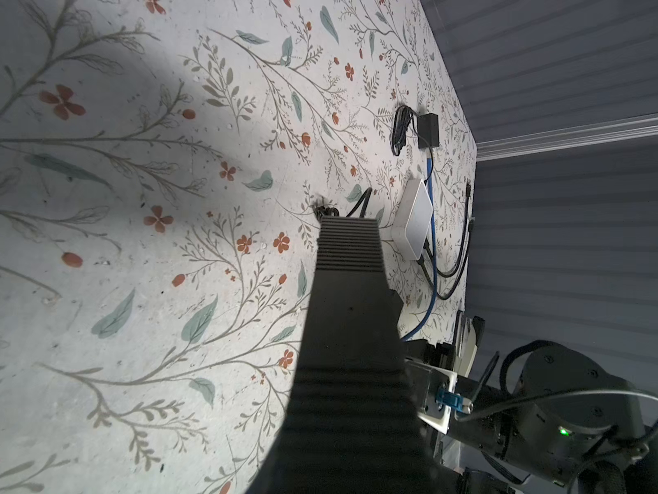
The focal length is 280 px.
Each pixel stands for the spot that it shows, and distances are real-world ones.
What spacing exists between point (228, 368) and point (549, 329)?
785mm

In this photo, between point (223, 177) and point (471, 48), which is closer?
point (223, 177)

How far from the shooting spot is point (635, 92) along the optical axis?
562mm

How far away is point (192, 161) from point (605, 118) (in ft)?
3.073

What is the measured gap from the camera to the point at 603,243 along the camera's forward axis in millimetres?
630

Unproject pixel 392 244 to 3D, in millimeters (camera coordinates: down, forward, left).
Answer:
(-4, 397, -93)

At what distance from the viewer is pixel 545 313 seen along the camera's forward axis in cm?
67.3

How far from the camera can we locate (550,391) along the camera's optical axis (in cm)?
19.1

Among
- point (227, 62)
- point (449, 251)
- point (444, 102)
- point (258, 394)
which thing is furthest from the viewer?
point (449, 251)

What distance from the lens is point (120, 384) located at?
0.518ft

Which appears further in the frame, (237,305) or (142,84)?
(237,305)

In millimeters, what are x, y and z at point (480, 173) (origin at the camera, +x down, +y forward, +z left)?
(-218, 850, -484)

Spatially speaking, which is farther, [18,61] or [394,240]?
[394,240]

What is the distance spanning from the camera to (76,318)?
5.67 inches

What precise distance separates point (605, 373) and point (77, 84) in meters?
0.366

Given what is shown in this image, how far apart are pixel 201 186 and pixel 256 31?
12.4 cm

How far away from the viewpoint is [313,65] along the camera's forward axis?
0.865ft

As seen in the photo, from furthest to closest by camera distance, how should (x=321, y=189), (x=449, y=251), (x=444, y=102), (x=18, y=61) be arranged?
(x=449, y=251) → (x=444, y=102) → (x=321, y=189) → (x=18, y=61)

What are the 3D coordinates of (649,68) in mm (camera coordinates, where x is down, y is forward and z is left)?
(-331, 506, -634)

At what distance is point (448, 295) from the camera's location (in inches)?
23.49

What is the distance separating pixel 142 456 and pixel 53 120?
171 mm

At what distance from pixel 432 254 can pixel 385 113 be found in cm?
26.4

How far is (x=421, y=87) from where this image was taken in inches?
18.24
